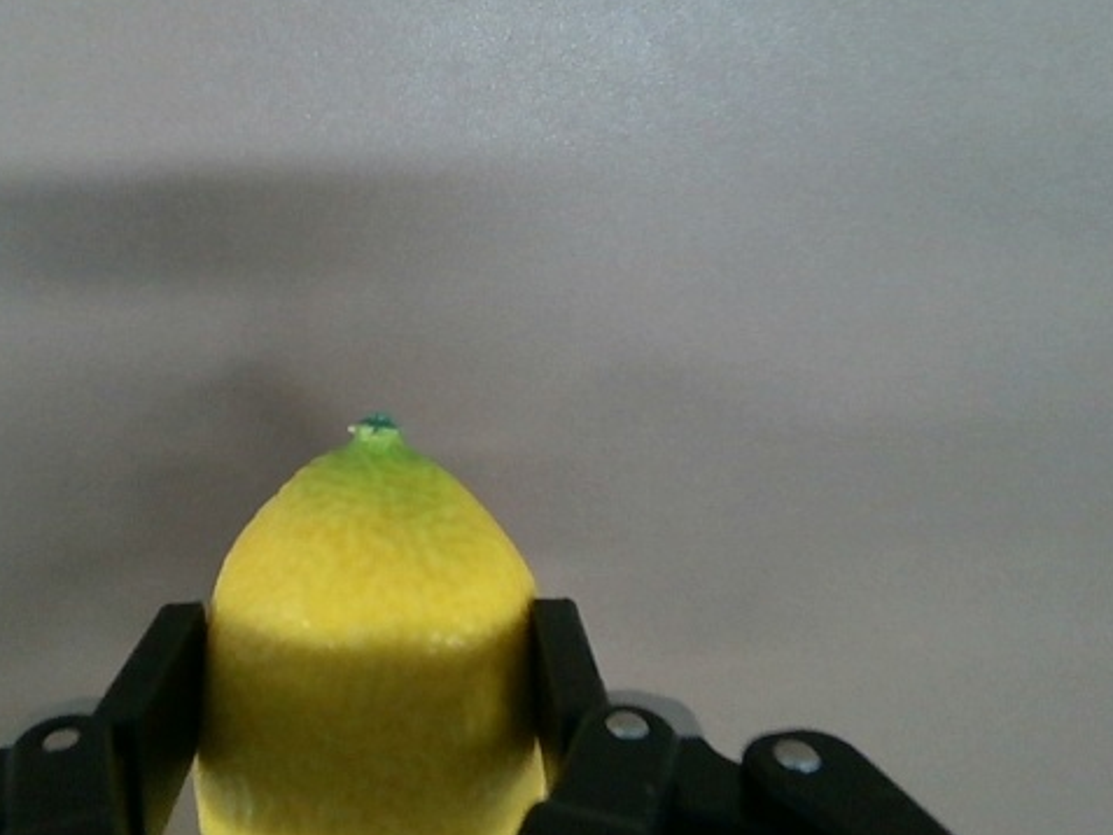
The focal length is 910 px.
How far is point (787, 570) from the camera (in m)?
0.26
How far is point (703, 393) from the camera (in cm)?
24.5
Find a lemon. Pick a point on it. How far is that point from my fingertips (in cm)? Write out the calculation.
Where the fingertips would meet: at (368, 637), depth ≈ 16.4 cm
Lemon: at (367, 696), depth ≈ 12.3 cm
Forward = object depth − fingertip depth = 12.3 − 16.4 = -4.1 cm
Right of the fingertips ≈ 0.3 cm
Down from the fingertips ≈ -0.7 cm
Total distance = √(forward² + right² + down²) = √((-4.1)² + 0.3² + (-0.7)²) = 4.2 cm
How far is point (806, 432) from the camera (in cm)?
24.8
